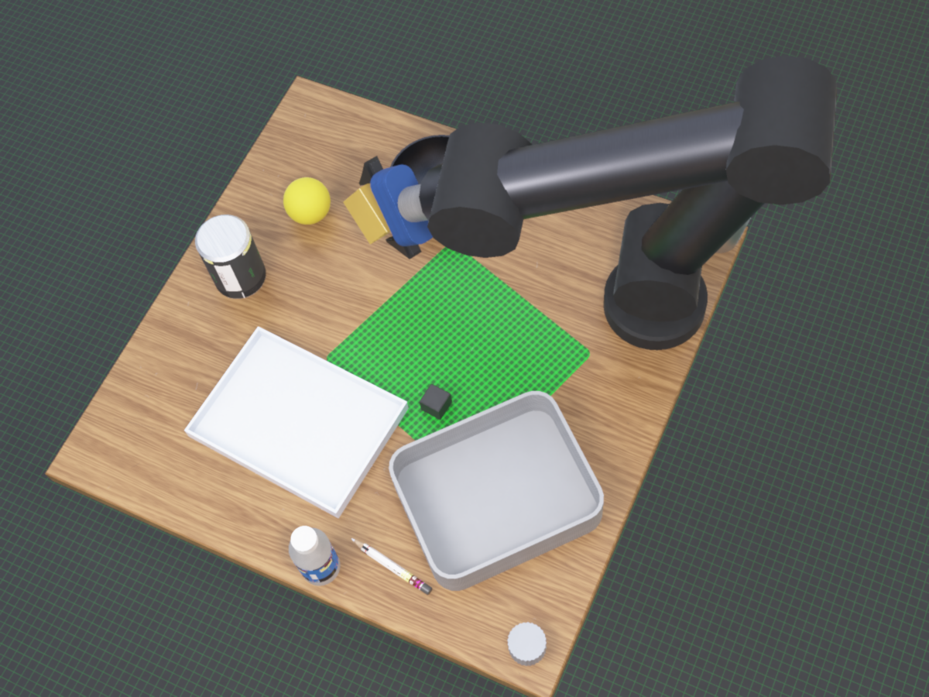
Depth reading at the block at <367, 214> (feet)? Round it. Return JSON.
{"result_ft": 5}
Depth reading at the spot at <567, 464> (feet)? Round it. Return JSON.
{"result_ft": 5}
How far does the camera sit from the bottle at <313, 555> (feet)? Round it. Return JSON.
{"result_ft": 5}
